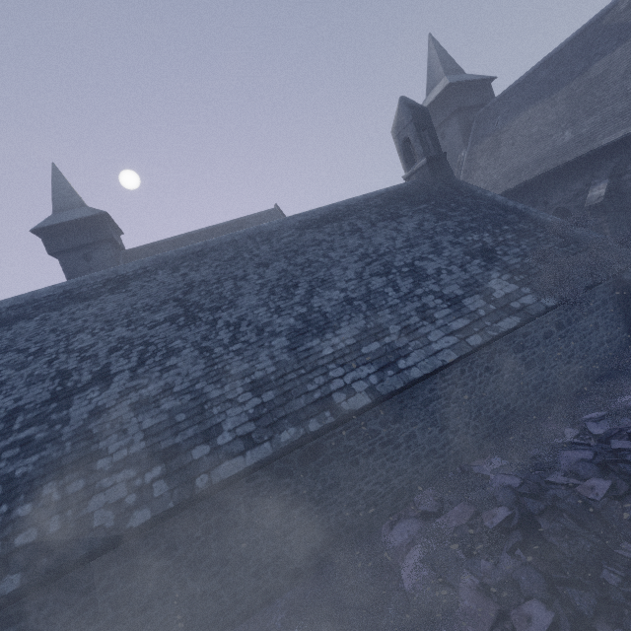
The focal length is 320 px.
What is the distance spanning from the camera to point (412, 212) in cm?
1350

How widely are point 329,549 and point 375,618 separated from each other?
1607 mm

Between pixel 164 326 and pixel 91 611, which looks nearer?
pixel 91 611

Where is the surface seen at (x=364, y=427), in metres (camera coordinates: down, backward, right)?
(2.62, -7.39, 1.14)

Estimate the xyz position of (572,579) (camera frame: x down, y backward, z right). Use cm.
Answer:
(366, -438, 356)

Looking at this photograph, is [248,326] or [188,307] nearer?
[248,326]

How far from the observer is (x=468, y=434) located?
8328mm

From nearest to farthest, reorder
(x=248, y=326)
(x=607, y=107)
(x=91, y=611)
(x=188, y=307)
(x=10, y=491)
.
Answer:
1. (x=91, y=611)
2. (x=10, y=491)
3. (x=248, y=326)
4. (x=188, y=307)
5. (x=607, y=107)

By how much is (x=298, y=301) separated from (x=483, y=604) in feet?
25.0

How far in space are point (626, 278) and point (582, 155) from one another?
7099mm

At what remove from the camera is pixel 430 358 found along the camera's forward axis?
26.5 ft

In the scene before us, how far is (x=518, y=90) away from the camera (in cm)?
1895

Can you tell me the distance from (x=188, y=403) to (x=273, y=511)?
3039mm

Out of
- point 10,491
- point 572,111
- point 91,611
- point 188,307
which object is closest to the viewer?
point 91,611

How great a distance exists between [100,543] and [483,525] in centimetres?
698

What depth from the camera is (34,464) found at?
6.57 m

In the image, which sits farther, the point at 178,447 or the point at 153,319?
the point at 153,319

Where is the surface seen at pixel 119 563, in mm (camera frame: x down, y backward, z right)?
(4513, -5742, -3562)

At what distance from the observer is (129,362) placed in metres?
8.45

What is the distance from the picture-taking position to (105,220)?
21141 millimetres

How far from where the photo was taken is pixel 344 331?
29.0 ft

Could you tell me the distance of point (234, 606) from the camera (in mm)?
6324

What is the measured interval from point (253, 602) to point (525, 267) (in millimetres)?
11898
